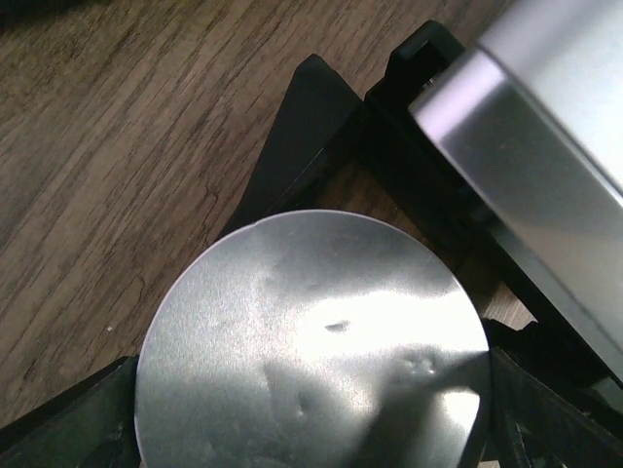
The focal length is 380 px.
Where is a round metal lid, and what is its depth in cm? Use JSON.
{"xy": [316, 341], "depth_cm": 8.7}
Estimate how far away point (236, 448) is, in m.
0.081
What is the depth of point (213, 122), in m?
0.162
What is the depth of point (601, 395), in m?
0.092
